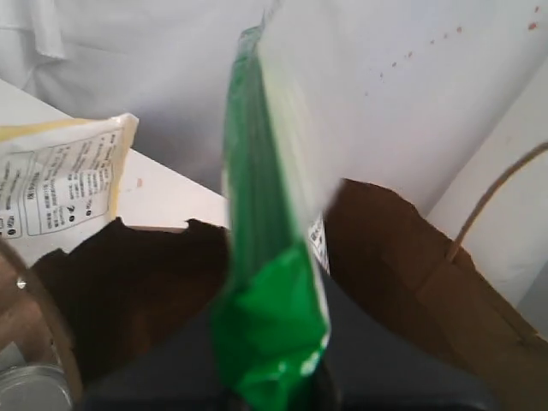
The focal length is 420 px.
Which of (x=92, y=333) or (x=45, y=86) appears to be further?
(x=45, y=86)

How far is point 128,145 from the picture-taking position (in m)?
0.36

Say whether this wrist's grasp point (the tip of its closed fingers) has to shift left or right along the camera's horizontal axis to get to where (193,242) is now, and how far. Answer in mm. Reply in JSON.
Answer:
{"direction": "left", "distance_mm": 48}

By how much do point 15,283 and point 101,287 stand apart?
11.7 cm

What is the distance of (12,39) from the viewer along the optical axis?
84.7cm

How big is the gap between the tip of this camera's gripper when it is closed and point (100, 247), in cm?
13.6

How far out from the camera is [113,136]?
341mm

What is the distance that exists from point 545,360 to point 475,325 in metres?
0.03

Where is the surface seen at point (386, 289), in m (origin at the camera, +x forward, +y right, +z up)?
(0.264, 0.070, -0.064)

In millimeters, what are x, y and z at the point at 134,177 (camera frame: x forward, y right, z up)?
(637, -210, 15)

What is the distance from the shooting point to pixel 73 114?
92.0 centimetres

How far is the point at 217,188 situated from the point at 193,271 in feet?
1.90

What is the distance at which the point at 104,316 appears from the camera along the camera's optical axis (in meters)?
0.23

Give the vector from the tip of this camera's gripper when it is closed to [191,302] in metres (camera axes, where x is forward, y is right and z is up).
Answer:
(0.170, -0.058, -0.045)

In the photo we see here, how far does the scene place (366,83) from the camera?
0.60m

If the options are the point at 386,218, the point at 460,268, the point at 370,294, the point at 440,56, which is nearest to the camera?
the point at 460,268

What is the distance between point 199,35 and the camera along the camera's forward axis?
2.311 ft

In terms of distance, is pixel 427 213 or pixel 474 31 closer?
pixel 474 31

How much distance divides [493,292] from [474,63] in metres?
0.39

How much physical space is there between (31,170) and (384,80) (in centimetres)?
45.5

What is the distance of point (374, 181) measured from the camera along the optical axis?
668 mm

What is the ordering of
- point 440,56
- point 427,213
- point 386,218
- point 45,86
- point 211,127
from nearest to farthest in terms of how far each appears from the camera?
point 386,218, point 440,56, point 427,213, point 211,127, point 45,86

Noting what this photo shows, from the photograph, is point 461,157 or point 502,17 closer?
point 502,17

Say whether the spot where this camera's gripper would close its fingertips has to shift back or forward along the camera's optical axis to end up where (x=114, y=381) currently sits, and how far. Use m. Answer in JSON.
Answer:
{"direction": "back", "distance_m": 0.064}

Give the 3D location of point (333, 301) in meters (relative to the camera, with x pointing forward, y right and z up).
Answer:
(0.086, 0.012, -0.023)

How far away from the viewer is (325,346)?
2.69 inches

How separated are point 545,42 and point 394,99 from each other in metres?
0.18
